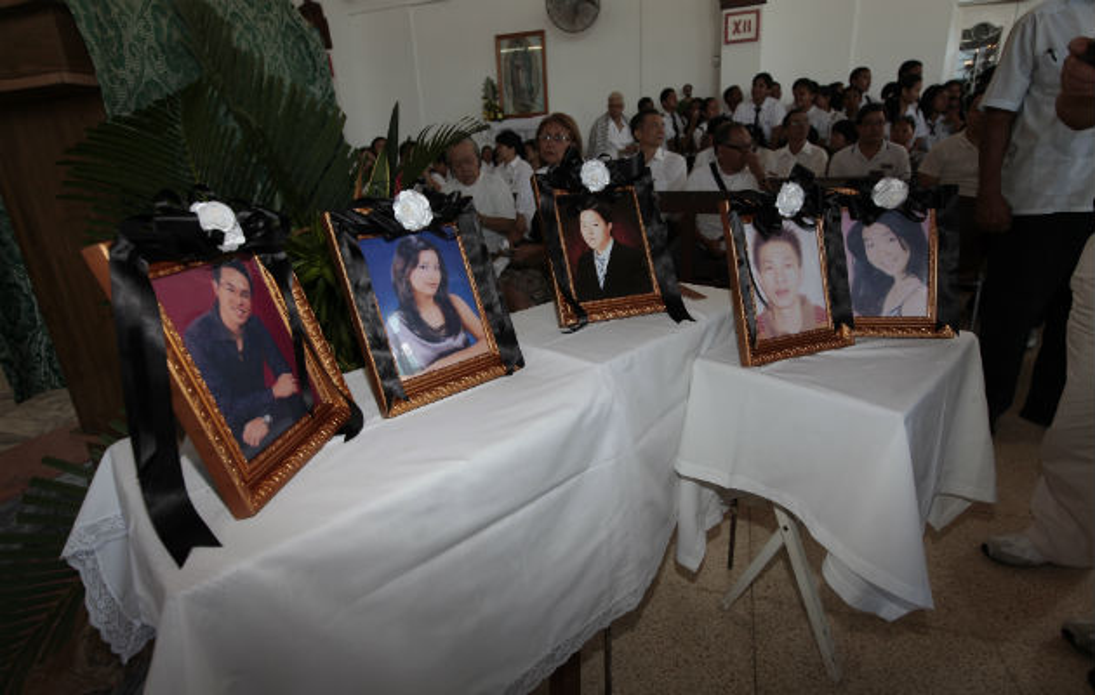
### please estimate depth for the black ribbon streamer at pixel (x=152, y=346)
67.0 cm from the camera.

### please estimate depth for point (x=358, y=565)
74.4 cm from the camera.

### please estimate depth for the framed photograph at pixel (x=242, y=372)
75.9 cm from the camera.

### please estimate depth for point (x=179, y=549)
68.1 cm from the camera.

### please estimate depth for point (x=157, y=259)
70.1 cm from the camera.

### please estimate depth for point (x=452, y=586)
82.7 cm from the camera.

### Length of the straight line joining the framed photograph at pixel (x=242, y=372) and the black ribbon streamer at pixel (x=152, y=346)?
About 10.7 cm apart.

